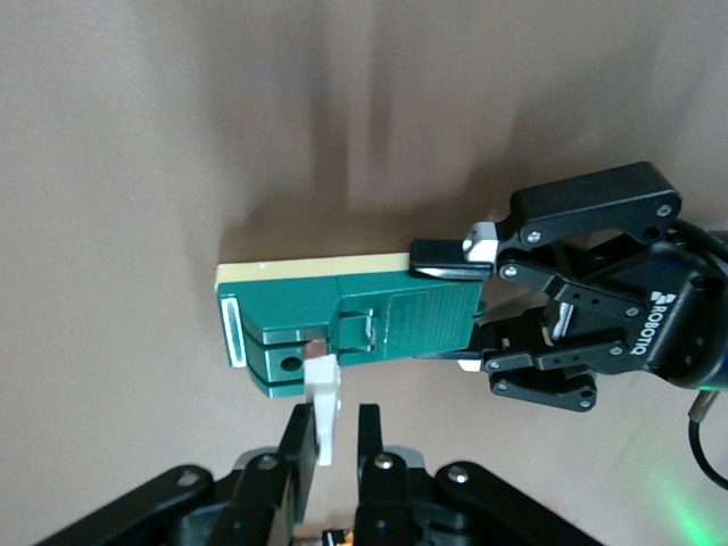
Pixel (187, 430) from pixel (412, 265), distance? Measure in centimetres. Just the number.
17.1
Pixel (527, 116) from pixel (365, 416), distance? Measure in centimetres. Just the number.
14.2
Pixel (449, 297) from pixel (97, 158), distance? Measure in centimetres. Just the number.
15.5
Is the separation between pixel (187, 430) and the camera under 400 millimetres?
Yes
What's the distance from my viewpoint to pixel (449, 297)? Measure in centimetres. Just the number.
20.0
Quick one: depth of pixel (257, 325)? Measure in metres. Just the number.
0.171
